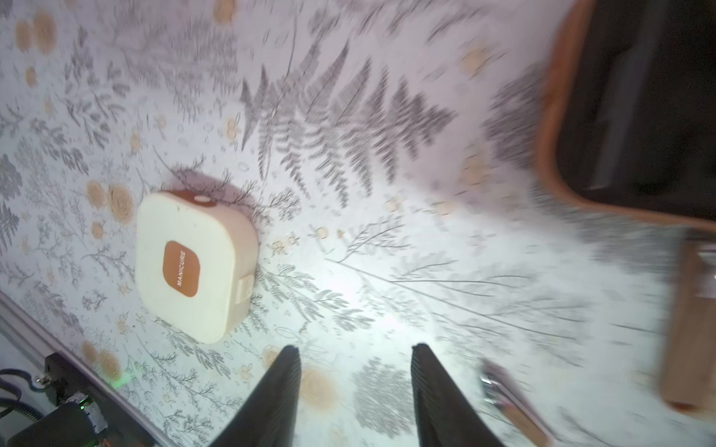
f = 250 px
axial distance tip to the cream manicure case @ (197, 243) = 10.8cm.
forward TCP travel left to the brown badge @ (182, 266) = 10.8cm.
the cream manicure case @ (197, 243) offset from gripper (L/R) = Left: 12.6cm.
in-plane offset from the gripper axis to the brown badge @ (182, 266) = Left: 14.4cm and down: 3.8cm.
